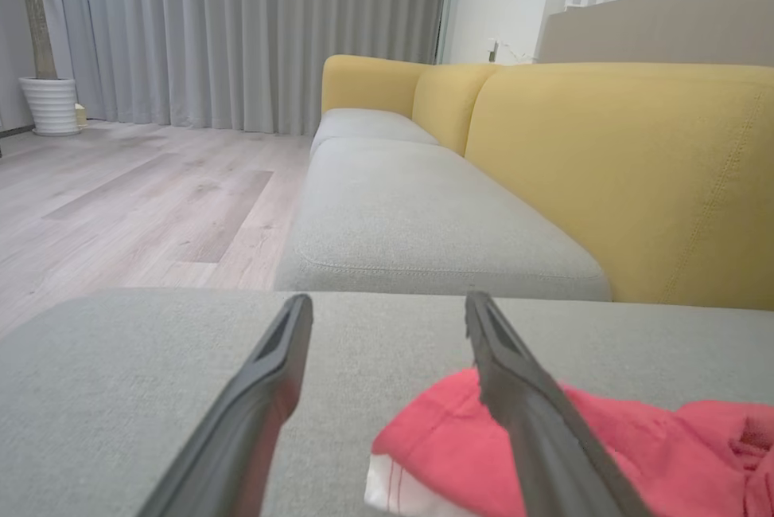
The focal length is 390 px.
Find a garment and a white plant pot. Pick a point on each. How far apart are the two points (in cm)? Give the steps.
Garment: at (711, 452), depth ≈ 20.1 cm
White plant pot: at (50, 104), depth ≈ 257.3 cm
Gap across the image ≈ 278.4 cm
Depth gap = 257.3 - 20.1 = 237.2 cm
Total distance = √(gap across the image² + depth gap²) = √(278.4² + 237.2²) = 365.7 cm
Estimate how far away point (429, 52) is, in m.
3.432
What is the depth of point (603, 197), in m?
0.764
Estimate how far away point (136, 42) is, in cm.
312.1
